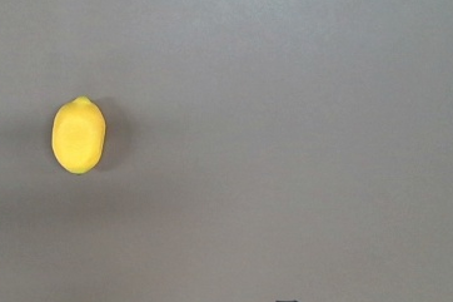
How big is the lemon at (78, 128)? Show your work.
Physical span ≈ 8.6 cm
Opposite edges: (73, 172), (83, 97)
Apparent span = √((83 − 73)² + (172 − 97)²) = 76 px
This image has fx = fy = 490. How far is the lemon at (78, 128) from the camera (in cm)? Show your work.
Distance = focal length × physical span / apparent span = 490 × 8.6 / 76 = 55.4 cm
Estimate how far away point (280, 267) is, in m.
0.62
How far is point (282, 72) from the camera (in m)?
0.58
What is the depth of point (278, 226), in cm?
61.2
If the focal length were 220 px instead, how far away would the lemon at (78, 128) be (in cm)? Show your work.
Distance = focal length × physical span / apparent span = 220 × 8.6 / 76 = 24.9 cm
